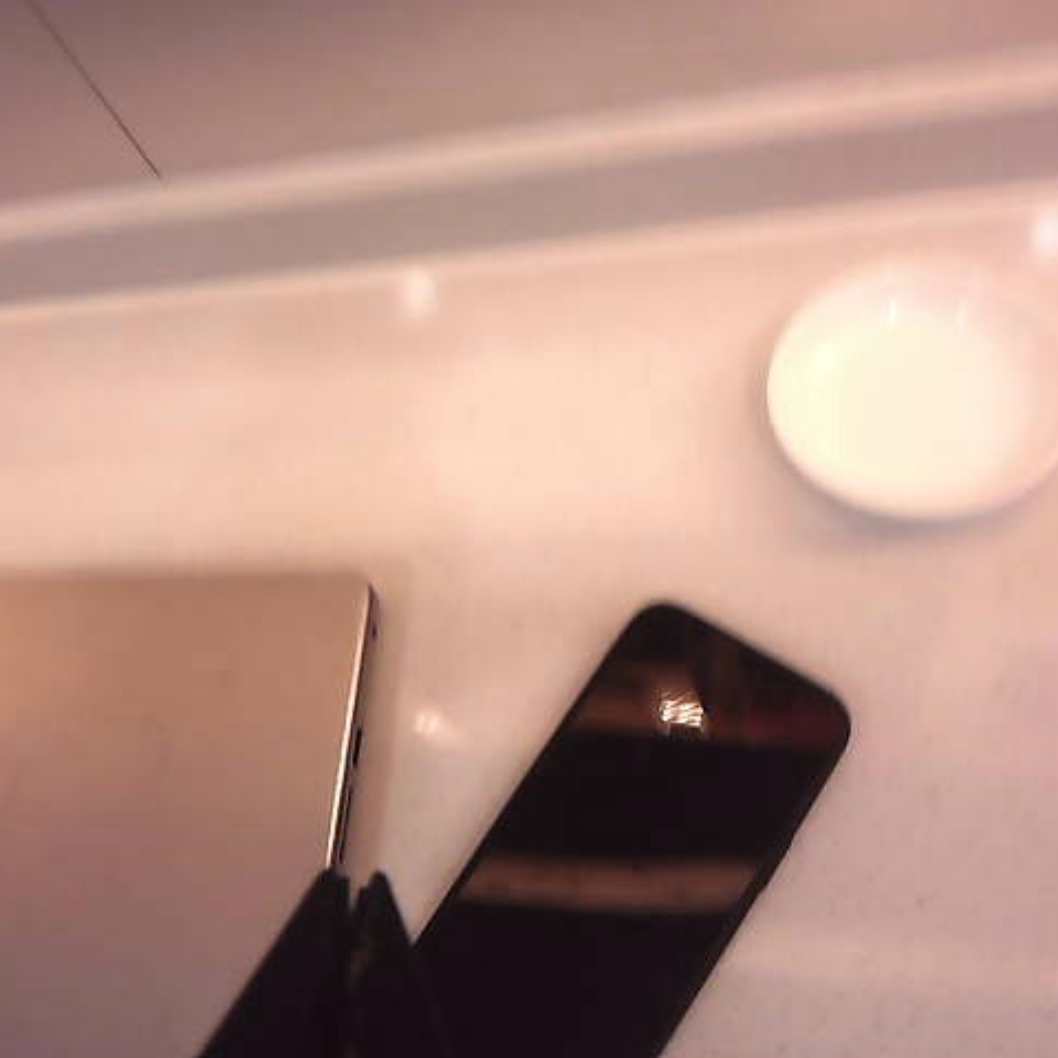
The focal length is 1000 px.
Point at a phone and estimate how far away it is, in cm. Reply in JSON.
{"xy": [649, 847], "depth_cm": 32.7}
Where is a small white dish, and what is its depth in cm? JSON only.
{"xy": [924, 391], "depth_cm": 37.2}
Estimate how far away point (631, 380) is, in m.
0.42
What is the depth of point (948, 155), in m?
0.39
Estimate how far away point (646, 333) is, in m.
0.42
